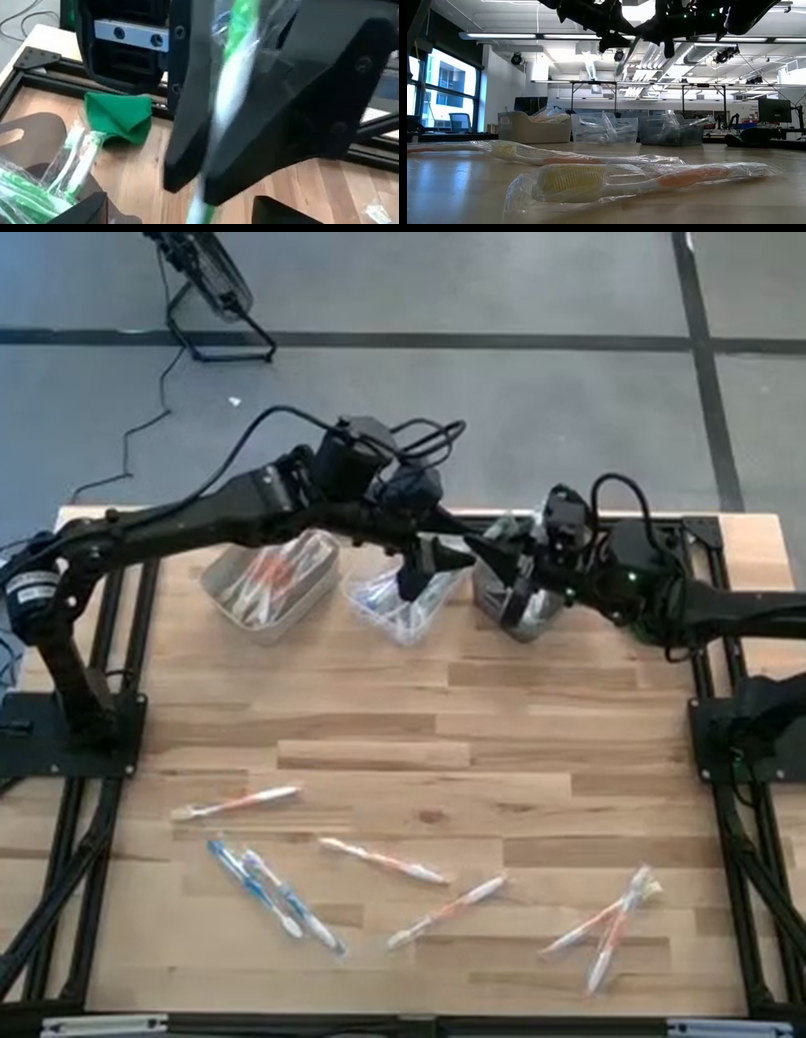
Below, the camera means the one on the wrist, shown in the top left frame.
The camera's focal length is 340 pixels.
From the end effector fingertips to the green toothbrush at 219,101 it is 3.8cm.
